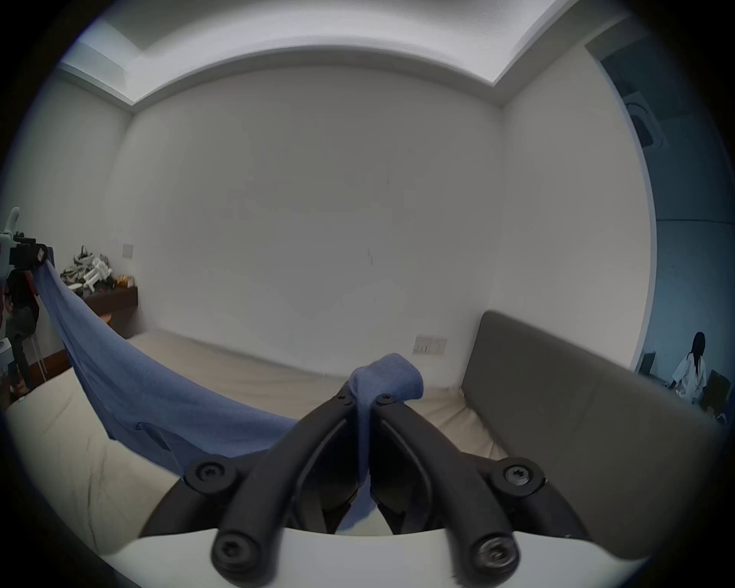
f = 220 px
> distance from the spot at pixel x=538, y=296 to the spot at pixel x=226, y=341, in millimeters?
1574
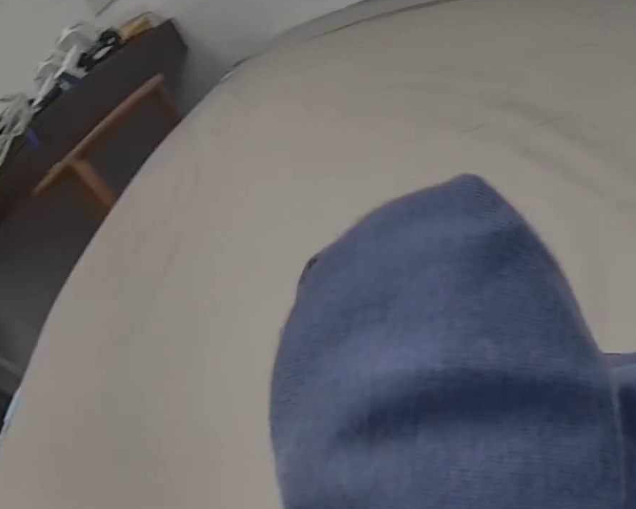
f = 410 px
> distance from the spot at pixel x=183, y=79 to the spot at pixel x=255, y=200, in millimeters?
1305
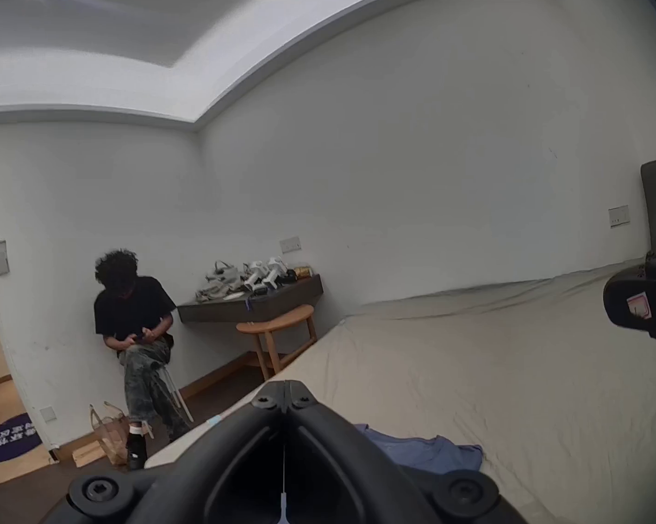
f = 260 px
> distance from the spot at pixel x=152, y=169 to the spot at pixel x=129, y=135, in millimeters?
387
